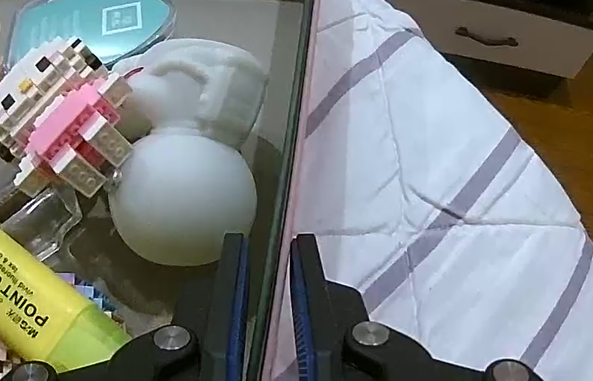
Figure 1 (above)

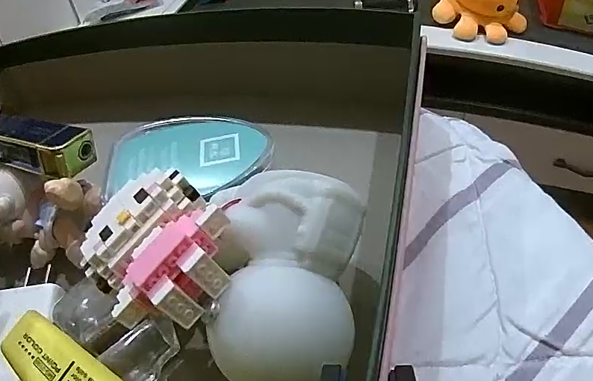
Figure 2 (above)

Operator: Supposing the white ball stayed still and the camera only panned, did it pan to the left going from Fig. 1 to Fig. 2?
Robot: yes
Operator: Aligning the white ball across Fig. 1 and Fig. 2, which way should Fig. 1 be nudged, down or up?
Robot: down
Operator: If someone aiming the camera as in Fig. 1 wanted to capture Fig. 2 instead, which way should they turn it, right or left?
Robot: left
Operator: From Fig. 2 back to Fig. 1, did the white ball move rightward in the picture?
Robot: no
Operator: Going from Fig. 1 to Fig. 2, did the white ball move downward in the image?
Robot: yes
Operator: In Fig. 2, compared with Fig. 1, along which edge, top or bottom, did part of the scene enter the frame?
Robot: top
